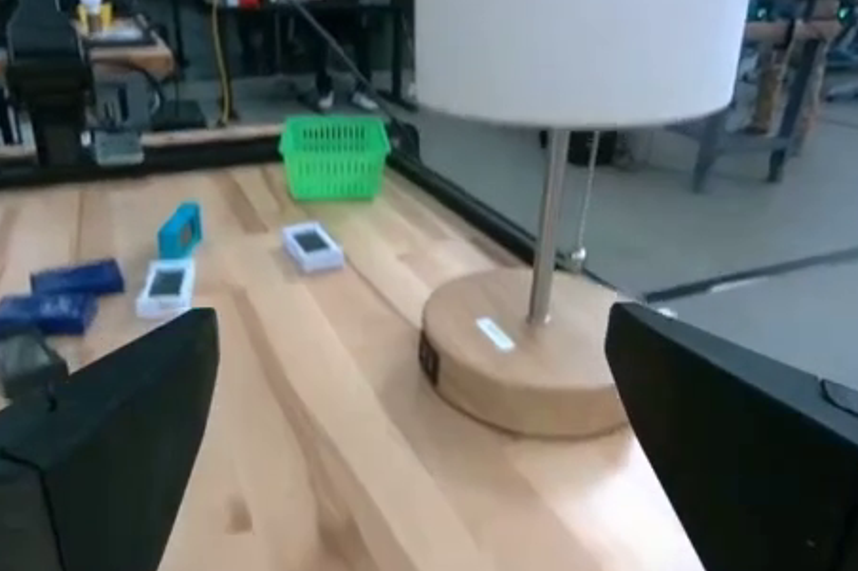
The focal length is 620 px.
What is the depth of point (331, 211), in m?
0.623
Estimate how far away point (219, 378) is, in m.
0.376
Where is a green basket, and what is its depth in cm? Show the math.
Pixel: (342, 165)
Edge pixels: (283, 158), (384, 158)
Size in the image = 384 − 283 = 101 px
True size ≈ 10.2 cm
Depth = focal length × true size / size in the image = 620 × 10.2 / 101 = 62.6 cm
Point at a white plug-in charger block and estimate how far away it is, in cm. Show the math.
Pixel: (312, 247)
Edge pixels: (287, 251), (337, 243)
Size in the image = √((337 − 287)² + (251 − 243)²) = 51 px
True size ≈ 4.3 cm
Depth = focal length × true size / size in the image = 620 × 4.3 / 51 = 52.3 cm
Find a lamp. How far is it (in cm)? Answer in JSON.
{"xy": [583, 14], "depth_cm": 24.0}
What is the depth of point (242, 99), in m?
4.559
